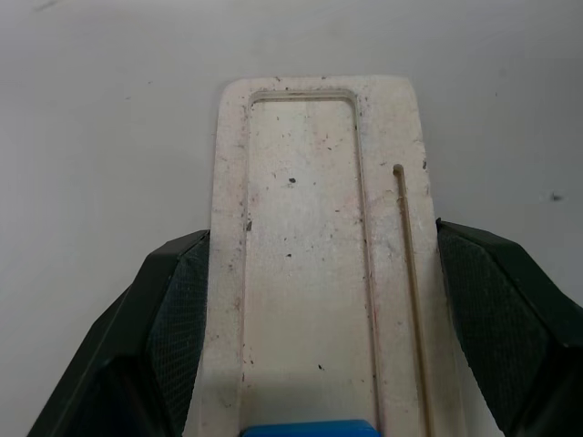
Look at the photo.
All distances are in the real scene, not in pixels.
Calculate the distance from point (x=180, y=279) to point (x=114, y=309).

1.5 cm

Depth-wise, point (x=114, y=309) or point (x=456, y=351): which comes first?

Point (x=114, y=309)

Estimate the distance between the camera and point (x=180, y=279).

7.7 cm

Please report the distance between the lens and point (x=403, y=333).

8.8 cm

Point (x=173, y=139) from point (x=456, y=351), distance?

9.6 cm

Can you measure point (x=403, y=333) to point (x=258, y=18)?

11.0 cm

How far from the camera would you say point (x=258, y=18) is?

12.2 cm

